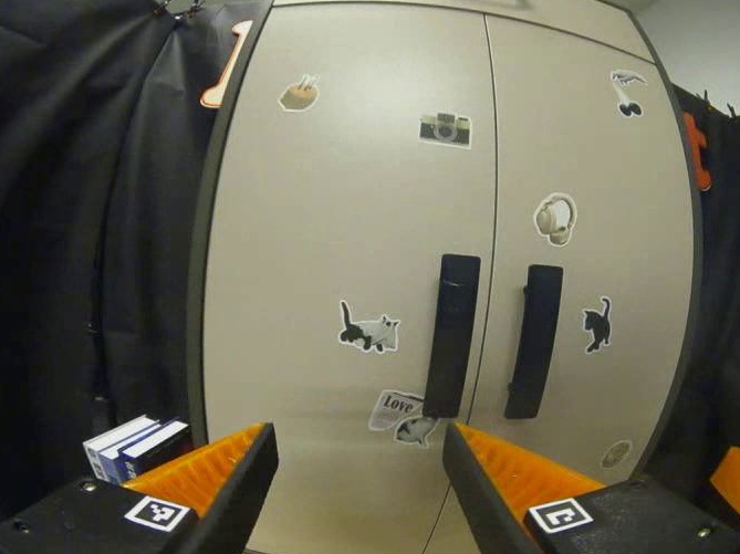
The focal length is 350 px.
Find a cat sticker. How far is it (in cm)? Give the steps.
Location: (372, 335)
Edges: (342, 321), (397, 341)
Apparent size = √((397 − 342)² + (341 − 321)²) = 59 px
Actual size ≈ 4.9 cm
Distance = focal length × actual size / apparent size = 350 × 4.9 / 59 = 29.1 cm
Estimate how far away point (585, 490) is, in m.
0.077
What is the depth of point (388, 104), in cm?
28.4
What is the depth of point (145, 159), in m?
0.643
